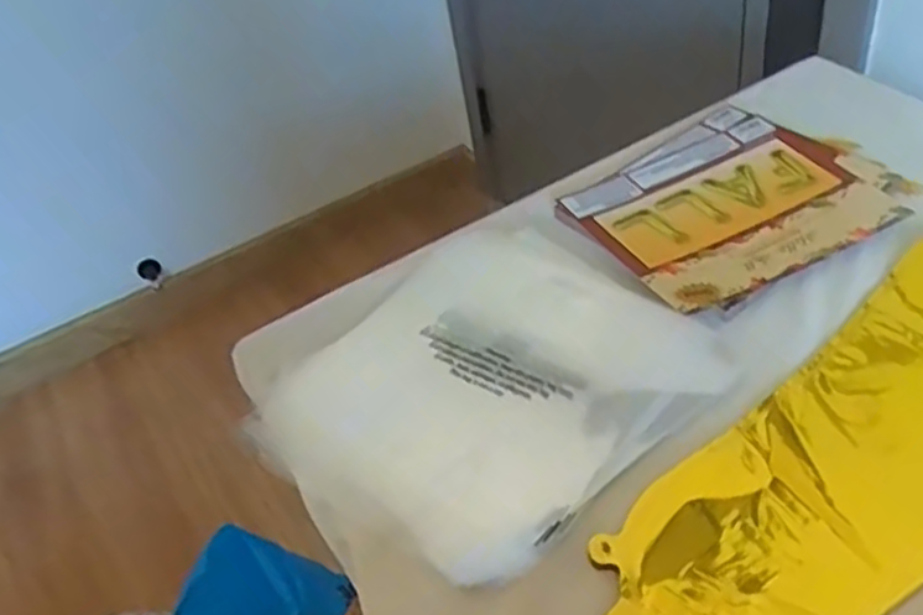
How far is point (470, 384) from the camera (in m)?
0.490
